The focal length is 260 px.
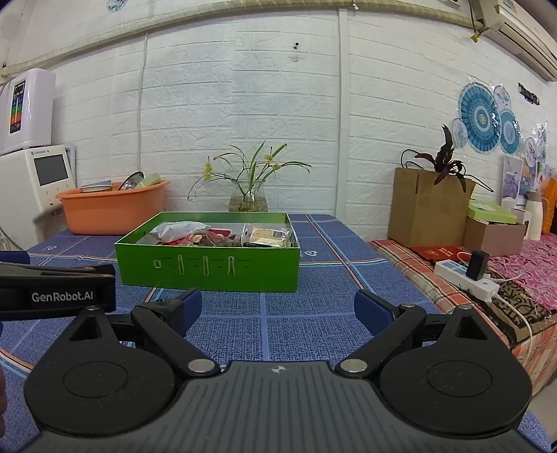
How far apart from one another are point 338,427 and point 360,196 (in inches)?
34.16

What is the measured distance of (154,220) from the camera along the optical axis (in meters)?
0.488

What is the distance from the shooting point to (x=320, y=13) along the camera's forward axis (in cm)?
66.0

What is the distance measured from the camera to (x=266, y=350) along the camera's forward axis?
0.819 ft

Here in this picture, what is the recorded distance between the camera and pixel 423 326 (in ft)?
0.253

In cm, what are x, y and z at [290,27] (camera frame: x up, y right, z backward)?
(65.8, 3.2, -67.2)

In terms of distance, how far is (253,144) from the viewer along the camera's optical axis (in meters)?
0.779

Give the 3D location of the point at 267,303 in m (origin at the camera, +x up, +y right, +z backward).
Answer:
(-0.102, -0.017, -0.336)

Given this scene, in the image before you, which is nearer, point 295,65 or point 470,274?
point 470,274

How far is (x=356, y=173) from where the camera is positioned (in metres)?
0.830

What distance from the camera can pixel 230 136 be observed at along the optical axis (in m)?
0.765

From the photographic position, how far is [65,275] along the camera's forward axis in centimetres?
9.1

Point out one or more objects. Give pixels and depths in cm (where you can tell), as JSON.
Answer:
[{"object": "green box", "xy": [209, 268], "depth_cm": 34.8}, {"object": "pink bedspread", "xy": [522, 265]}, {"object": "power strip", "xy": [467, 279], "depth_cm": 48.8}, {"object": "pale wrapped bar", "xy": [270, 234], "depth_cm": 41.8}, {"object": "plant", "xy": [444, 158], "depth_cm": 68.5}]

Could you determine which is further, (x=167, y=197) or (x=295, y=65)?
(x=167, y=197)

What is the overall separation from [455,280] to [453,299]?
83 mm

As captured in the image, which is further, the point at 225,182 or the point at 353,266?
the point at 225,182

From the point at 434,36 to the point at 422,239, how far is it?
2.693 ft

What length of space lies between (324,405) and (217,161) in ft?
2.637
